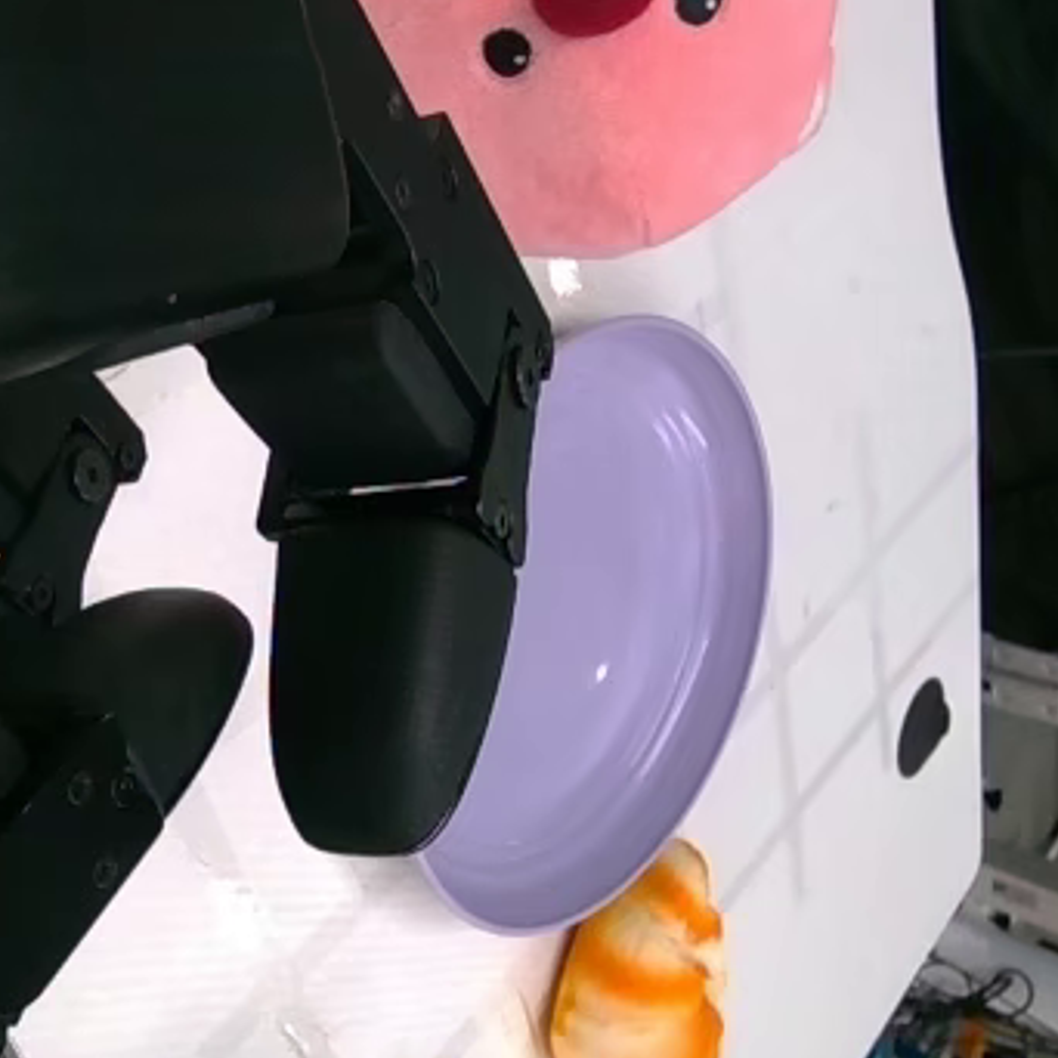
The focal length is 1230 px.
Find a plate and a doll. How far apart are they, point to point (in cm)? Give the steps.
Plate: pixel (648, 626), depth ≈ 45.5 cm
Doll: pixel (601, 20), depth ≈ 23.8 cm
Gap in the image plane ≈ 13.7 cm
Depth gap = 45.5 − 23.8 = 21.7 cm
Total distance = √(gap in the image plane² + depth gap²) = √(13.7² + 21.7²) = 25.7 cm
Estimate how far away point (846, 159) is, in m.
0.487
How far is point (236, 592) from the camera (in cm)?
31.7
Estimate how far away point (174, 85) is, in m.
0.073
